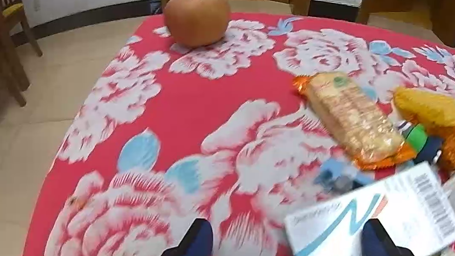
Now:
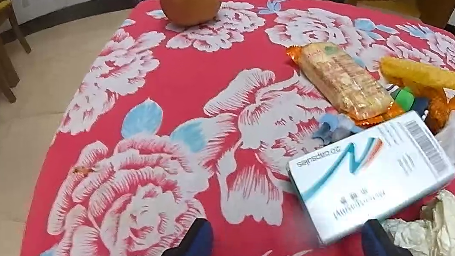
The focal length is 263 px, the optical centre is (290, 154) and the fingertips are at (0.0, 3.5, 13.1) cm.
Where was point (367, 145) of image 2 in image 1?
[371, 203]
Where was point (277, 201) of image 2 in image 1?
[270, 253]
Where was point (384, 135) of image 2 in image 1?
[390, 191]
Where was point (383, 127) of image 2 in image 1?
[391, 182]
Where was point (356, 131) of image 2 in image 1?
[361, 182]
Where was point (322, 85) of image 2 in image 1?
[329, 121]
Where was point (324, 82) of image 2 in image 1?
[331, 119]
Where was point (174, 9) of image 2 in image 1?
[179, 29]
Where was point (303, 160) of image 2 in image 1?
[300, 216]
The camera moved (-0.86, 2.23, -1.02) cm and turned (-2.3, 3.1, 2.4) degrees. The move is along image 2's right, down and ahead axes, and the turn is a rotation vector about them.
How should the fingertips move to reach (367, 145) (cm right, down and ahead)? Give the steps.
Match in image 1: (371, 203)
Lens distortion: small
With the camera's turn undone = (371, 203) rotated by (2.3, -3.1, -2.4) degrees = (357, 188)
Shift in y = 188 − 145 = 43 px
Pixels from centre = 188 − 154 = 34 px
Depth = (focal length × move down − pixels from centre × move ahead) / shift = (263 × 2.23 − 34 × (-1.02)) / 43 = (586.49 − (-34.68)) / 43 = 621.17 / 43 = 14.4 cm
Right of the camera ≈ 4.4 cm
Down from the camera ≈ -0.5 cm
From the fingertips = (right, down, depth) − fingertips = (4.4, -0.5, 14.4) − (0.0, 3.5, 13.1) = (4.4, -4.0, 1.3) cm
Between the fingers? no
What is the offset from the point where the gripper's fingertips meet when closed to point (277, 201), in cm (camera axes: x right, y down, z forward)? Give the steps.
Match in image 1: (270, 253)
Lens distortion: too large to triangulate
Depth ≈ 14.9 cm
Right of the camera = (x − centre x) × depth / focal length = (277 − 290) × 14.9 / 263 = -0.7 cm
Down from the camera = (y − centre y) × depth / focal length = (201 − 154) × 14.9 / 263 = 2.7 cm
From the fingertips = (right, down, depth) − fingertips = (-0.7, 2.7, 14.9) − (0.0, 3.5, 13.1) = (-0.7, -0.8, 1.8) cm
Between the fingers? no
